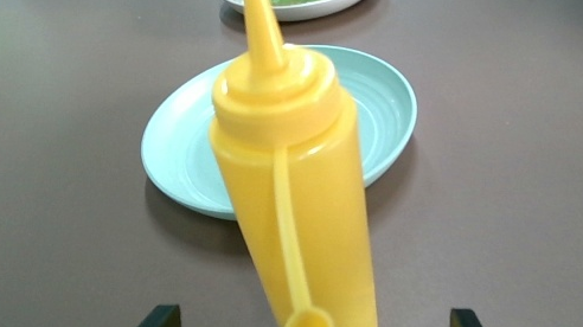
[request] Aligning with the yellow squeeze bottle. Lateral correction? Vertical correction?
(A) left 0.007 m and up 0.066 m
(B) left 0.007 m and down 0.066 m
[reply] A
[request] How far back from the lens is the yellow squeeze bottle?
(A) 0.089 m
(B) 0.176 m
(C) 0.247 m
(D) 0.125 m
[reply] D
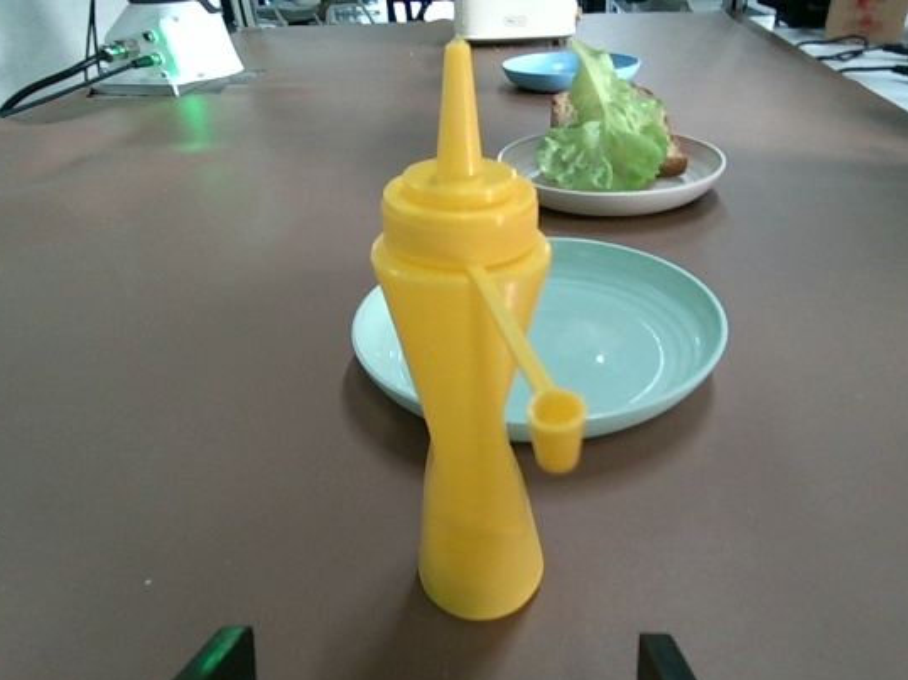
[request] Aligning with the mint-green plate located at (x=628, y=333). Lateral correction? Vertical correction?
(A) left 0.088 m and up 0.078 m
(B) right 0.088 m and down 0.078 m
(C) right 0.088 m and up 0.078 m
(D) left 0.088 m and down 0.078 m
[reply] C
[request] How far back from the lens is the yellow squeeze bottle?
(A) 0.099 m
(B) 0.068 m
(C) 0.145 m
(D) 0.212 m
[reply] C
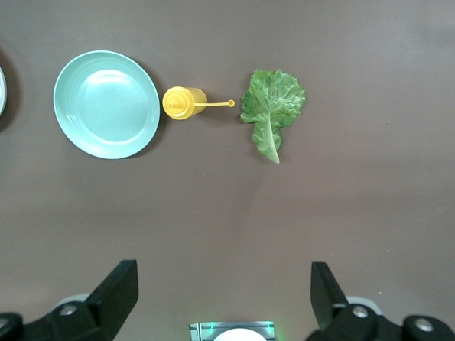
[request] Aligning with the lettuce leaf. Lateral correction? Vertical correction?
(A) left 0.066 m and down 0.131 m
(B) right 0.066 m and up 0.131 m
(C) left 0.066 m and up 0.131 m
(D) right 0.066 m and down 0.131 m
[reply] B
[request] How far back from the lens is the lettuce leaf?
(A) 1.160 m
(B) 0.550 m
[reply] B
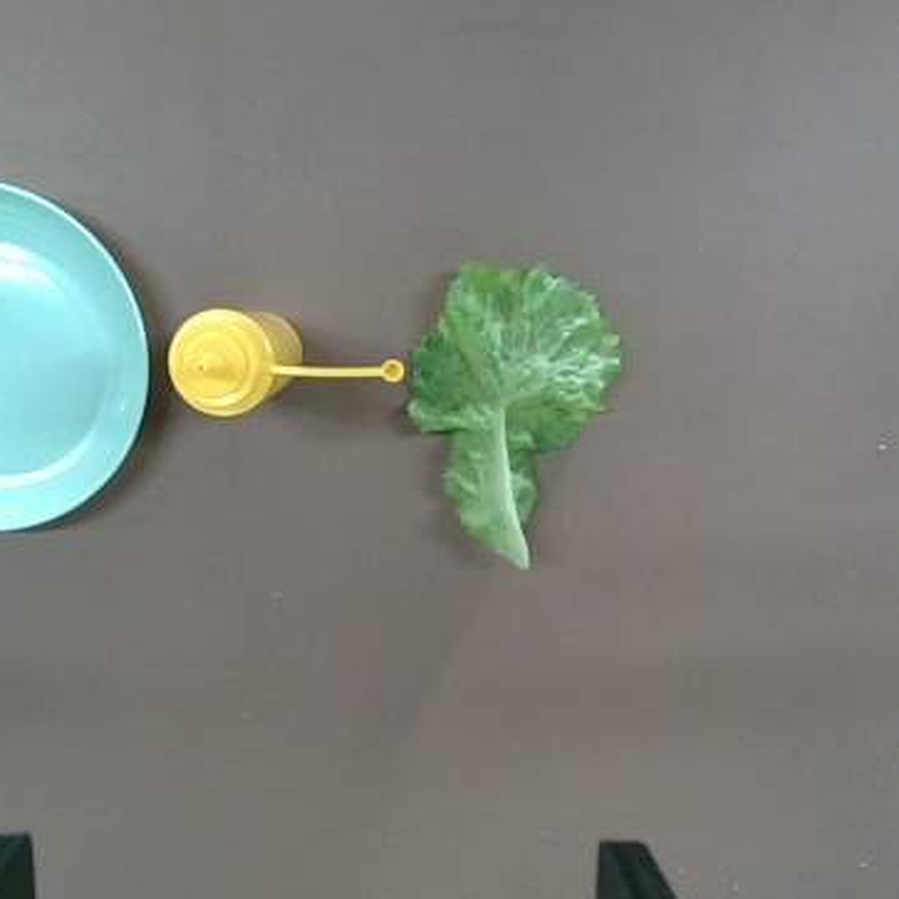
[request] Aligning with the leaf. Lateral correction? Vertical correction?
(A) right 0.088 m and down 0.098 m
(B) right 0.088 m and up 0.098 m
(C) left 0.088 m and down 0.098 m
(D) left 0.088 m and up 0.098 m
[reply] B
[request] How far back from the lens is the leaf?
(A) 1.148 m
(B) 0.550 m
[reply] B
